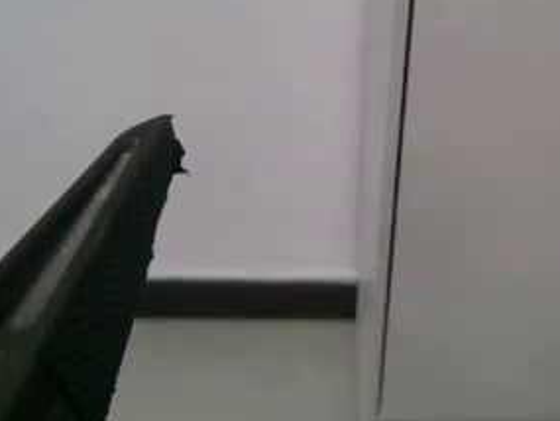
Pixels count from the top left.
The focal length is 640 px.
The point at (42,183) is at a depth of 75.0 cm.
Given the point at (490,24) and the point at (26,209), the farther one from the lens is the point at (26,209).
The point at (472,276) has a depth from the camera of 47.6 cm.
